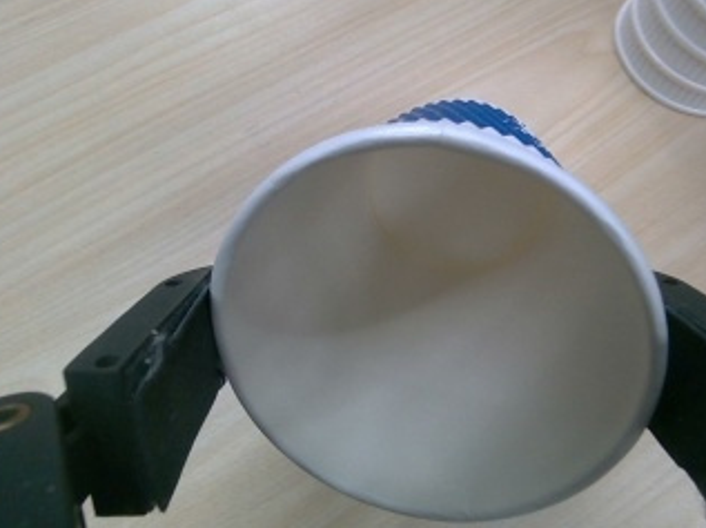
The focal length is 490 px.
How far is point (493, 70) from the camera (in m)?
0.233
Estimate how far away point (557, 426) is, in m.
0.086
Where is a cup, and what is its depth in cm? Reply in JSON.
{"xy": [442, 317], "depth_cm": 11.3}
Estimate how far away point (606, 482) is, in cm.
18.4
